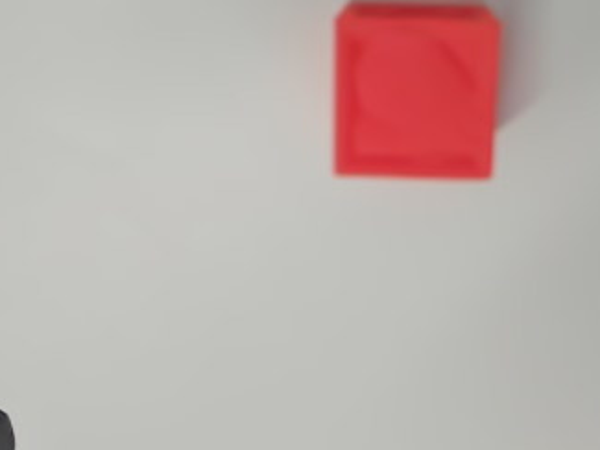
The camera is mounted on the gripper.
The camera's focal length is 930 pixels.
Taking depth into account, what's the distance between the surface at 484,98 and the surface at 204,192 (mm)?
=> 128 mm
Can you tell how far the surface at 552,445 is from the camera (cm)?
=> 40.0 cm
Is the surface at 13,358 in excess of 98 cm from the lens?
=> no
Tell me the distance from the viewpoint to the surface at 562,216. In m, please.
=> 0.365 m
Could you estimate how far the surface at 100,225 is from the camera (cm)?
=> 38.9 cm
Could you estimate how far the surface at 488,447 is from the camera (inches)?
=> 15.9 in
